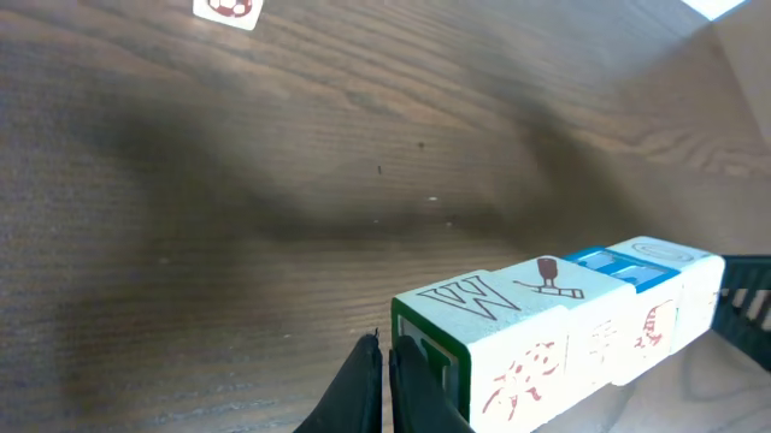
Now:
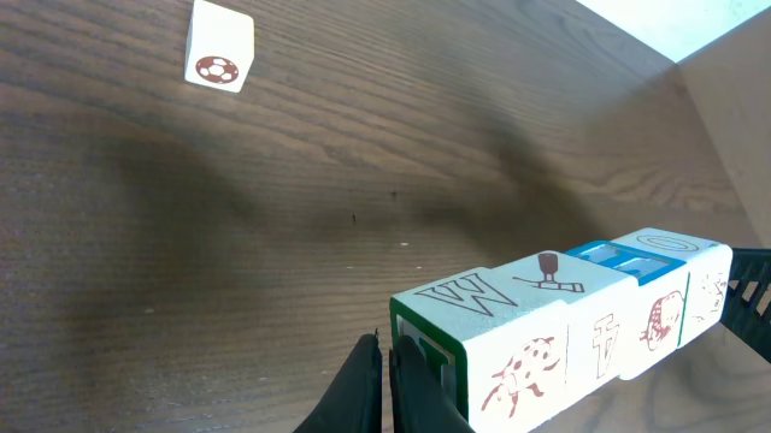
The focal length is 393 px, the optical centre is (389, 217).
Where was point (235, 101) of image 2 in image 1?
[249, 39]
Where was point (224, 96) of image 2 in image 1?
[237, 34]
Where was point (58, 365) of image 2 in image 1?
[66, 315]
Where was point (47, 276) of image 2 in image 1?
[50, 219]
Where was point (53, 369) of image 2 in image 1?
[61, 320]
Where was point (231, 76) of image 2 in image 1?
[245, 9]
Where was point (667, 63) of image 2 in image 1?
[703, 20]
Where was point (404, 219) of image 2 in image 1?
[432, 172]
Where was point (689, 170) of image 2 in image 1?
[725, 133]
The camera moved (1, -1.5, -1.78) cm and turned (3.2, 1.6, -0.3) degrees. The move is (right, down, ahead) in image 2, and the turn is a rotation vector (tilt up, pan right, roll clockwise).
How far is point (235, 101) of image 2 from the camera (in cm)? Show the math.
Match in image 1: (249, 39)
Lens distortion: small
Corrected for the turn = (249, 39) rotated by (-3.2, -1.6, 0.3) degrees = (241, 62)
Disparity in y = 62 - 101 = -39 px
Pixels from centre = 62 - 217 = -155 px
Depth = (focal length * move down - pixels from centre * move ahead) / disparity = (393 * (-1.5) - (-155) * (-1.78)) / (-39) = (-589.5 - 275.9) / (-39) = -865.4 / (-39) = 22.2 cm
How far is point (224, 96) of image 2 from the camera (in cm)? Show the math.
Match in image 1: (237, 34)
Lens distortion: small
Corrected for the turn = (237, 34) rotated by (-3.2, -1.6, 0.3) degrees = (229, 57)
Disparity in y = 57 - 96 = -39 px
Pixels from centre = 57 - 217 = -160 px
Depth = (focal length * move down - pixels from centre * move ahead) / disparity = (393 * (-1.5) - (-160) * (-1.78)) / (-39) = (-589.5 - 284.8) / (-39) = -874.3 / (-39) = 22.4 cm
